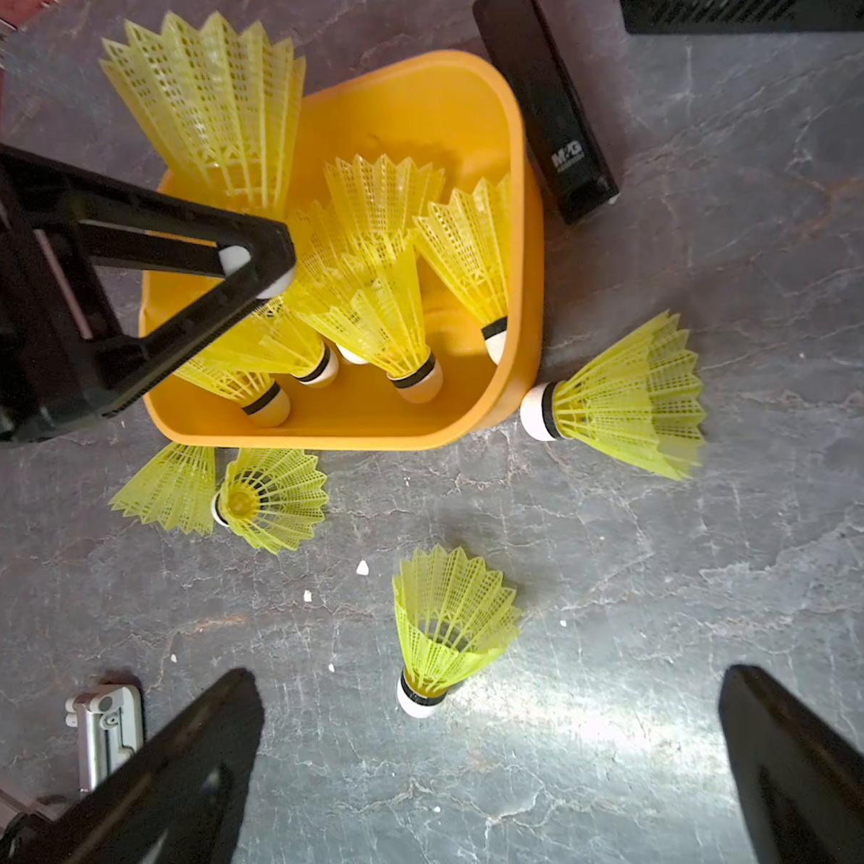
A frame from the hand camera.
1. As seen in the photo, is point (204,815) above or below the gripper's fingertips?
Below
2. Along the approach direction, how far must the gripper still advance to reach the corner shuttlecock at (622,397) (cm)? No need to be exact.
11 centimetres
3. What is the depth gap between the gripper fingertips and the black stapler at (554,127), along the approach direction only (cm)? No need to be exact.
19 centimetres
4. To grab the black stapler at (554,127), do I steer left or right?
Right
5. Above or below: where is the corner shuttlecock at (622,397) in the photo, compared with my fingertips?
Above
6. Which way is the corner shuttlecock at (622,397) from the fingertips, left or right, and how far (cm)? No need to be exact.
5 centimetres right
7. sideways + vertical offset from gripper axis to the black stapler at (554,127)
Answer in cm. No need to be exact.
3 centimetres right and 10 centimetres up
